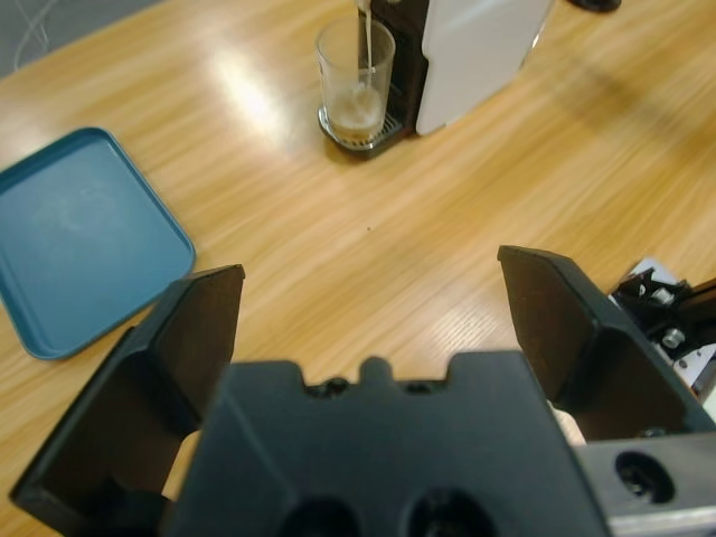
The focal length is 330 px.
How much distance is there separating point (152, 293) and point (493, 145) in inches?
16.53

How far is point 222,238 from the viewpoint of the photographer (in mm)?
352

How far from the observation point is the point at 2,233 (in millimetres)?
338

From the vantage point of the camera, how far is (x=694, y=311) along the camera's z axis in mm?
284

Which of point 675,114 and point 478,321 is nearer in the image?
point 478,321

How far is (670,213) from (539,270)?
0.443 meters

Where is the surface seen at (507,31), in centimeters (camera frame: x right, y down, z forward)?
(15.0, -27.3, 34.7)

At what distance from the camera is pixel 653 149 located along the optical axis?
0.427 metres

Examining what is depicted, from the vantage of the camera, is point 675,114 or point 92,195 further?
point 675,114

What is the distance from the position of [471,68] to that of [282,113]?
0.225 m

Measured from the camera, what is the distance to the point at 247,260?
345mm

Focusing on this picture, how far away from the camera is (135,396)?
7.2 centimetres

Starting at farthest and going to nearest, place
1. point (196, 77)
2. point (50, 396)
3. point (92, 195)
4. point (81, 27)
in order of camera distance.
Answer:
point (81, 27), point (196, 77), point (92, 195), point (50, 396)

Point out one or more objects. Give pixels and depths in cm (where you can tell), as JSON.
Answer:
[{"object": "clear glass", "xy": [355, 77]}, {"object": "little foamy golden coffee", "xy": [358, 111], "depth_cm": 33.1}]

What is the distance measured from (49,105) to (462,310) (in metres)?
0.554

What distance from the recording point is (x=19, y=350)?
11.72 inches

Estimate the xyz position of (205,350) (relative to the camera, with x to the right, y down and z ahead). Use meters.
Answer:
(-0.045, 0.017, 0.093)

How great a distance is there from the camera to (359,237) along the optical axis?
0.360 meters
